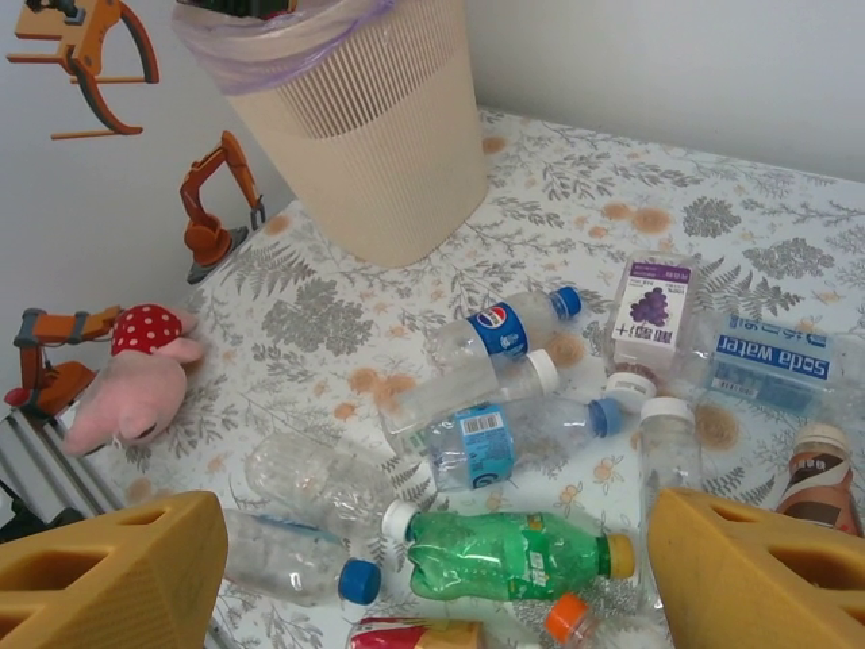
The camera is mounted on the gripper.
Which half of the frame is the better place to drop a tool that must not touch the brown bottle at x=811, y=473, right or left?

left

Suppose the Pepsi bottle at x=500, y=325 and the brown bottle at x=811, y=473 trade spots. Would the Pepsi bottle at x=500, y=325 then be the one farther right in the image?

yes

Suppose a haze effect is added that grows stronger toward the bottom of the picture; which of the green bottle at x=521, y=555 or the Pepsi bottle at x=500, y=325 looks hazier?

the green bottle

